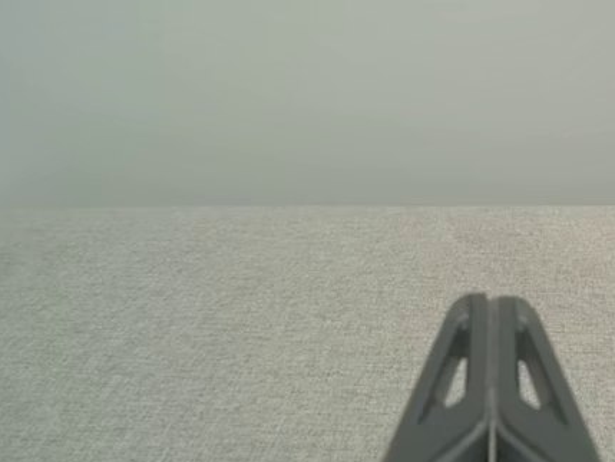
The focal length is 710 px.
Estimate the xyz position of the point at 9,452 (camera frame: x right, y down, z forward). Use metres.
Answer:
(-0.121, 0.092, 0.322)

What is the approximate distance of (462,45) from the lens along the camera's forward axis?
0.62 m

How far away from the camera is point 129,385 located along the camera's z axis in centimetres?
34.5

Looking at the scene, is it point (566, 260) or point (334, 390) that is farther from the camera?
point (566, 260)

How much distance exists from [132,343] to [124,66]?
45.8cm

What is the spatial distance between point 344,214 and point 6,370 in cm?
21.4

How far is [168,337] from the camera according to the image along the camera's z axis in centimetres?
37.2

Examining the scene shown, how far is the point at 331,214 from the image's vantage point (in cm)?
48.5

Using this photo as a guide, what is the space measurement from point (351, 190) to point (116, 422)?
453 millimetres

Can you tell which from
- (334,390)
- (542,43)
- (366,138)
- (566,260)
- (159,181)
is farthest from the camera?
(159,181)

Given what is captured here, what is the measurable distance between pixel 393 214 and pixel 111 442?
0.23 metres

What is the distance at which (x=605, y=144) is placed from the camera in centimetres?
61.0

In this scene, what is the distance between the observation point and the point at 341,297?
1.240ft

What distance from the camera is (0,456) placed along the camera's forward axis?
0.32 metres

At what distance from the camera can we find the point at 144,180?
835mm

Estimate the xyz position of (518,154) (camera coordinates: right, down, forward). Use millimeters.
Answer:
(198, -74, 648)

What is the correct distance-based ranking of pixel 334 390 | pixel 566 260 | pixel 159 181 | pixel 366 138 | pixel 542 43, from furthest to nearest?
pixel 159 181 > pixel 366 138 > pixel 542 43 > pixel 566 260 > pixel 334 390

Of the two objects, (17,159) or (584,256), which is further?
(17,159)

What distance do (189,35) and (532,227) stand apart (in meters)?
0.42

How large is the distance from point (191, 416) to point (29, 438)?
6.8cm

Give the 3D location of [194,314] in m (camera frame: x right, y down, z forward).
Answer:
(-0.057, 0.044, 0.388)

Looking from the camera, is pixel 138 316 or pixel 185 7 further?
pixel 185 7

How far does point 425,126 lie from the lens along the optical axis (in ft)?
2.20
